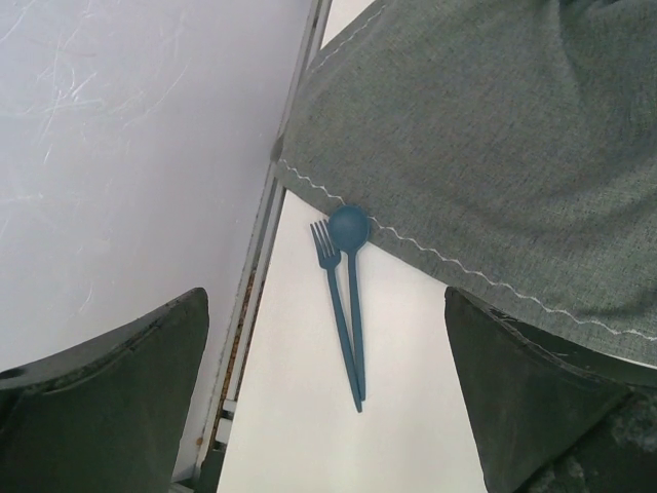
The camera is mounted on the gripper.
### Along the approach direction, how far is the blue spoon past the fingertips?
7.0 inches

### quick check: the blue spoon left or right of the tool tip
right

### How far in front of the tool tip does the blue fork sit along the approach axis, ignoring sideways offset?
6.4 inches

### would 4 inches of forward travel leave the gripper short of the dark grey cloth @ column 487, row 125
(yes/no)
yes

### left or right to line up w/ the dark grey cloth @ column 487, row 125?
right

